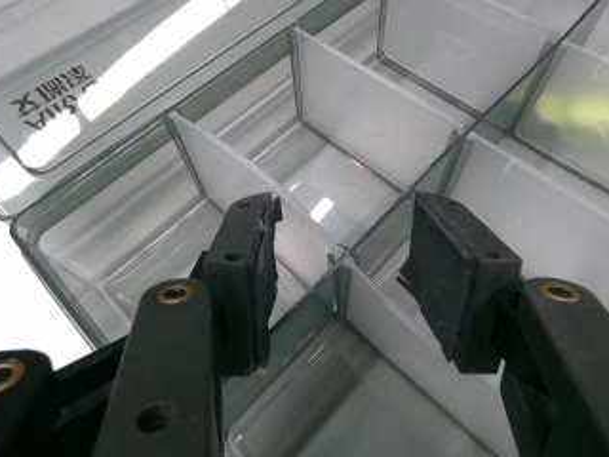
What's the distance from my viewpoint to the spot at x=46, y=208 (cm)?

10.2 cm

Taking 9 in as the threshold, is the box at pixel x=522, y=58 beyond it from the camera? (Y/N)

N

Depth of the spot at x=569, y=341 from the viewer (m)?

0.049 m

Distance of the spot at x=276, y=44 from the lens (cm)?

12.9 cm

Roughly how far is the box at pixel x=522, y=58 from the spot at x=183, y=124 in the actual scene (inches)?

4.3 in

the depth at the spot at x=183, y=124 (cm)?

11.2 cm

